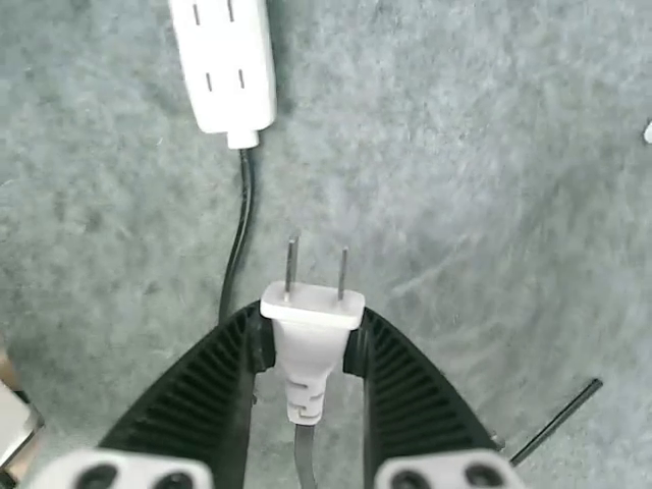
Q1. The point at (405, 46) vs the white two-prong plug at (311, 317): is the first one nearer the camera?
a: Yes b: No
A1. b: No

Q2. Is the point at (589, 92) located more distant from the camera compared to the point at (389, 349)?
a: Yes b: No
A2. a: Yes

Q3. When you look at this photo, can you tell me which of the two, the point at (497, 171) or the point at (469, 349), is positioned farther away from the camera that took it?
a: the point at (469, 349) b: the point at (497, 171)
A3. a: the point at (469, 349)

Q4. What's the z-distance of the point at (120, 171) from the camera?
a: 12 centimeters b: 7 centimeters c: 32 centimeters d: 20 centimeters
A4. d: 20 centimeters

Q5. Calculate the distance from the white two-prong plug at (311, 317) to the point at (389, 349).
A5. 2 centimeters

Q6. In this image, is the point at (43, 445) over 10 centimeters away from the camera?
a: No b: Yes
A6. b: Yes

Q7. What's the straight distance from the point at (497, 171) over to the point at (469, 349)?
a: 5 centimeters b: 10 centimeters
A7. b: 10 centimeters

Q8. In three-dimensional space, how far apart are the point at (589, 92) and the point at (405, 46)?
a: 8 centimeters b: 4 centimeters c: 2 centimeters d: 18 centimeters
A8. a: 8 centimeters

